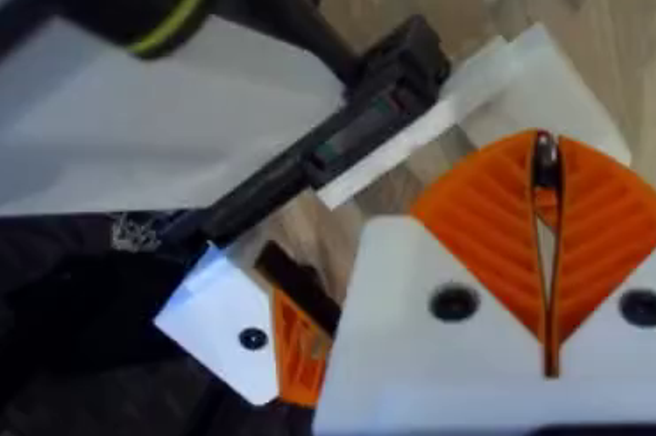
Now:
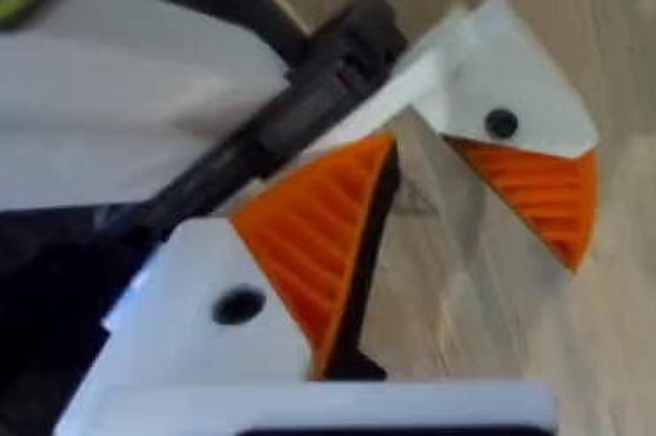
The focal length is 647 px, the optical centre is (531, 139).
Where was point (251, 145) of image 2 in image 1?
[308, 158]
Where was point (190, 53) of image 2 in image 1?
[269, 79]
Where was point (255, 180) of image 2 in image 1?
[305, 191]
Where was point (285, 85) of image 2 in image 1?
[342, 104]
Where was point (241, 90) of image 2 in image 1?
[308, 113]
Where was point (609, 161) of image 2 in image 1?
hidden
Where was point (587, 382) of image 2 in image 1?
hidden
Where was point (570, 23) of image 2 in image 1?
[595, 52]
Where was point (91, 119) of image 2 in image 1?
[185, 136]
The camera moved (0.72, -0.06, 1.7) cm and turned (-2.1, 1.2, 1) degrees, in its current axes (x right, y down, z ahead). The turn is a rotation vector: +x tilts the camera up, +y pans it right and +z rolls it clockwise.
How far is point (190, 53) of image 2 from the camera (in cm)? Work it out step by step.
Match in image 1: (269, 79)
Lens distortion: small
With the camera's turn undone = (269, 79) rotated by (2.1, -1.2, -1) degrees = (251, 59)
Parallax in x = 251 - 190 = 61 px
Pixels from centre = 251 - 531 = -280 px
Depth = (focal length * move right - pixels from centre * move ahead) / parallax = (647 * 0.72 - (-280) * 1.7) / 61 = (465.84 - (-476)) / 61 = 941.84 / 61 = 15.4 cm
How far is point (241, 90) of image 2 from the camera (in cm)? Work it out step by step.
Match in image 1: (308, 113)
Lens distortion: small
With the camera's turn undone = (308, 113) rotated by (2.1, -1.2, -1) degrees = (292, 93)
Parallax in x = 292 - 241 = 51 px
Pixels from centre = 292 - 531 = -239 px
Depth = (focal length * move right - pixels from centre * move ahead) / parallax = (647 * 0.72 - (-239) * 1.7) / 51 = (465.84 - (-406.3)) / 51 = 872.14 / 51 = 17.1 cm
